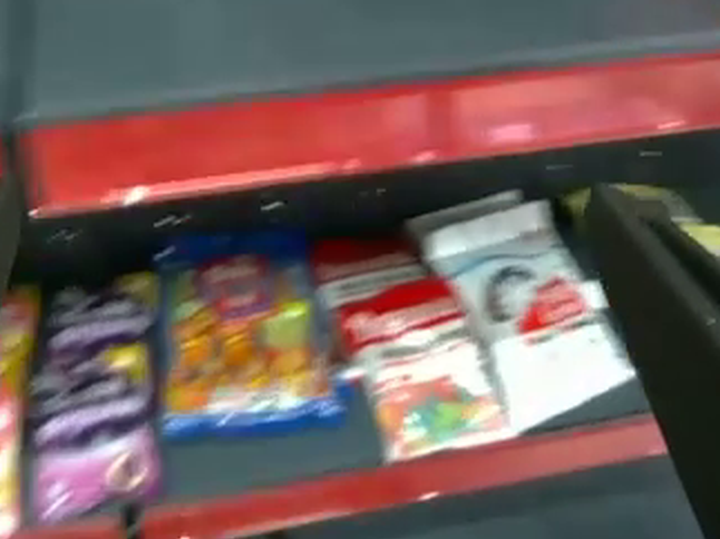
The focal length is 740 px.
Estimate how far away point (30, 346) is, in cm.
71.5
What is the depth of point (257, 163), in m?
0.36
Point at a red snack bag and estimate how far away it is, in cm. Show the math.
Position in the image: (417, 350)
Edge pixels: (390, 288), (451, 448)
Size in the image = √((451 − 390)² + (448 − 288)²) = 171 px
Physical size ≈ 16.2 cm
Distance = focal length × physical size / size in the image = 740 × 16.2 / 171 = 70.1 cm
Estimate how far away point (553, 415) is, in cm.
68.7
